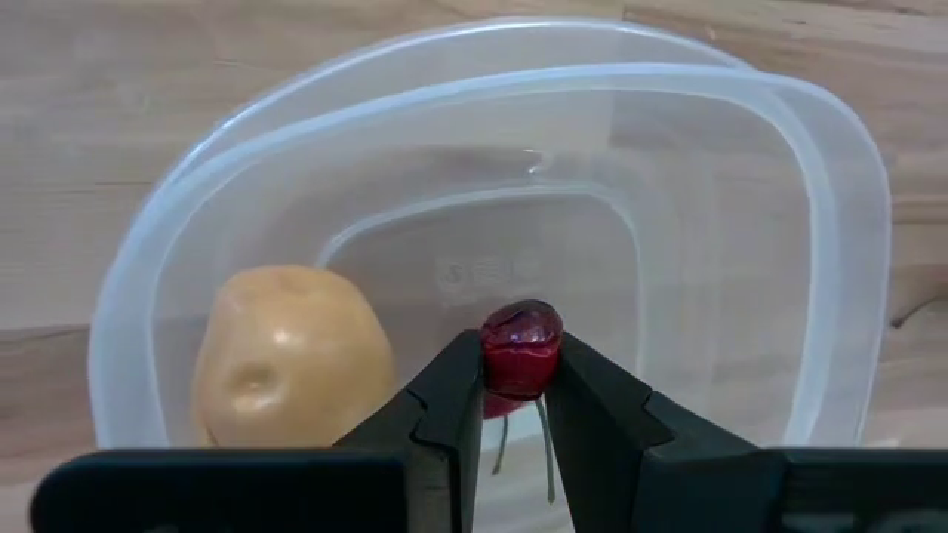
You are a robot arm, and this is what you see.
Question: Tell me how wide the red cherry near (522, 332) is. Measure in millimetres. Digits only.
Answer: 15

Question: Whats the length of the red cherry near (522, 332)
Measure in millimetres. Digits only.
Answer: 21

Question: how far away is the thin stem near (498, 464) from the camera in this shot
Measure in millimetres. Digits only.
Answer: 164

